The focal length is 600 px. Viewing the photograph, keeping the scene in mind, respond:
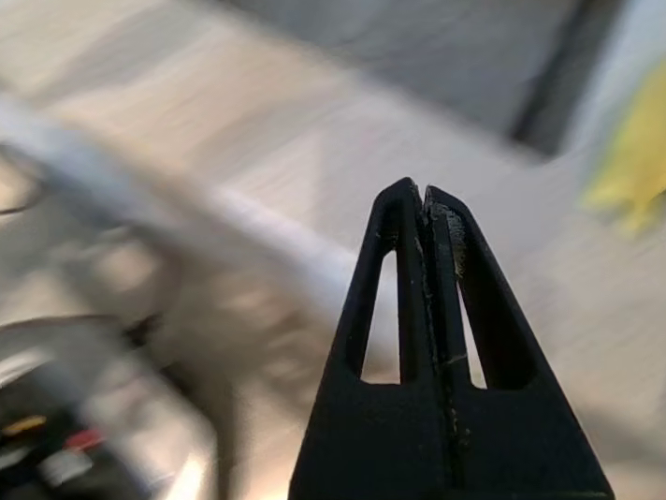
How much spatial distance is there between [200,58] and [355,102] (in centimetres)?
9.1

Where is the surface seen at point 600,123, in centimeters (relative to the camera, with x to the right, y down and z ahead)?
(14.8, -7.0, 32.4)

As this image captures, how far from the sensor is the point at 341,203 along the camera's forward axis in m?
0.32

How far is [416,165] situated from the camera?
0.32m

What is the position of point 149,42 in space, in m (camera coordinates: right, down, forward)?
(-0.103, -0.117, 0.341)

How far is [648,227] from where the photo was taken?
0.997 ft

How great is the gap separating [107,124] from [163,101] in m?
0.03

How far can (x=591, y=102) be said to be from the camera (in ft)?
1.08

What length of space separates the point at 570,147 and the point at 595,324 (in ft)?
0.32

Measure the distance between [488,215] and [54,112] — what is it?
0.24 m

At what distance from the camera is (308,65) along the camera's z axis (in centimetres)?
33.7

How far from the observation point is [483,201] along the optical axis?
12.37 inches

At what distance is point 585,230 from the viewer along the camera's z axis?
1.008 ft

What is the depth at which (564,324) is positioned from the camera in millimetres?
297

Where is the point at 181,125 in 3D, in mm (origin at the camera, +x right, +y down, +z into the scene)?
(-81, -67, 328)

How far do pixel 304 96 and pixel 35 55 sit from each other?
0.497 ft

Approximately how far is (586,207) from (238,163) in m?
0.18

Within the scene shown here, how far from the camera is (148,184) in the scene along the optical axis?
0.32 meters
